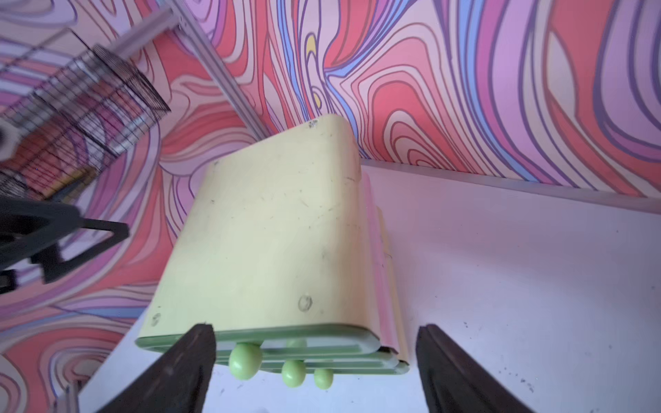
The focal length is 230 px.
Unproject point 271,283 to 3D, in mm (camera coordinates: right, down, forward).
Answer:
(-34, 50, 161)

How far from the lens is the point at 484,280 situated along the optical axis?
0.996 feet

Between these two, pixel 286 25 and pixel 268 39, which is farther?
pixel 268 39

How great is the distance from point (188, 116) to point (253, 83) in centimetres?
18.6

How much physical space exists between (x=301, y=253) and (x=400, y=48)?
0.331 metres

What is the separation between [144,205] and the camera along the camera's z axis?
0.560 m

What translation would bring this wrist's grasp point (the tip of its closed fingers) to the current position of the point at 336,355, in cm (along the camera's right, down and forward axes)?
(1.1, 5.2, 7.5)

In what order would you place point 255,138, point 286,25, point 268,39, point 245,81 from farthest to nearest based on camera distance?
point 255,138
point 245,81
point 268,39
point 286,25

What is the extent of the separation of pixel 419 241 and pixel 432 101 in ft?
0.688

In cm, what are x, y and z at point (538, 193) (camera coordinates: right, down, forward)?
(33.0, -1.8, 34.8)

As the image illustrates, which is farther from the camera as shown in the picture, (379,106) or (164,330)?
(379,106)

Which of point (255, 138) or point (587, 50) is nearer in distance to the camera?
point (587, 50)

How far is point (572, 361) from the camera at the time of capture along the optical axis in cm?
23.3

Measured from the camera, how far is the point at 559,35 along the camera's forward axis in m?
0.246

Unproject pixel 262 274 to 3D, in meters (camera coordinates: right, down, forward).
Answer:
(-0.042, 0.046, 0.168)

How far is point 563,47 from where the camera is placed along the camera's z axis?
250 millimetres

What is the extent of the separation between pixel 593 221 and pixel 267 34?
1.929 feet

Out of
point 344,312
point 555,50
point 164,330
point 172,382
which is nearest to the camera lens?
point 172,382

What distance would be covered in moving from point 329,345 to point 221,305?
0.272 ft

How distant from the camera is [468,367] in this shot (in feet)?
0.204

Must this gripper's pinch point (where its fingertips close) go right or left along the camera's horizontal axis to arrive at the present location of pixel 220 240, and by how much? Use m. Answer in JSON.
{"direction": "left", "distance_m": 0.092}

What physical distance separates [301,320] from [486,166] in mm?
412

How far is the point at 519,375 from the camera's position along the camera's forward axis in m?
0.242

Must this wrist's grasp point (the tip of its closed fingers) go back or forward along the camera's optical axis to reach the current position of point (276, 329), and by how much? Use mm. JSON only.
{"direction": "forward", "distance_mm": 46}

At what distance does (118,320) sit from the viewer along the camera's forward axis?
0.571m

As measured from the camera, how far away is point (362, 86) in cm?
42.0

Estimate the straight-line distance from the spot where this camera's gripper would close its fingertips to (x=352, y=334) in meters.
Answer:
0.043
